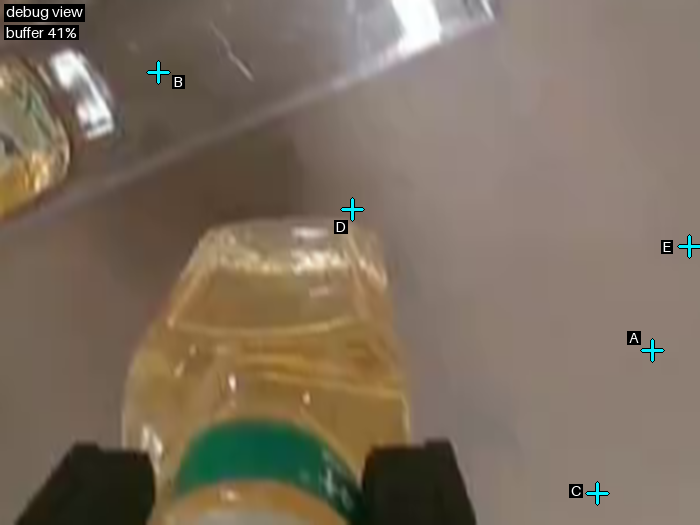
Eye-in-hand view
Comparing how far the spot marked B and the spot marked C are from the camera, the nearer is the spot marked B.
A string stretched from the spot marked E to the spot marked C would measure 12.5 cm.
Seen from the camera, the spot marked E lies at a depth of 40.3 cm.
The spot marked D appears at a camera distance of 39.1 cm.
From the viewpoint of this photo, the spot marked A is 41.5 cm away.
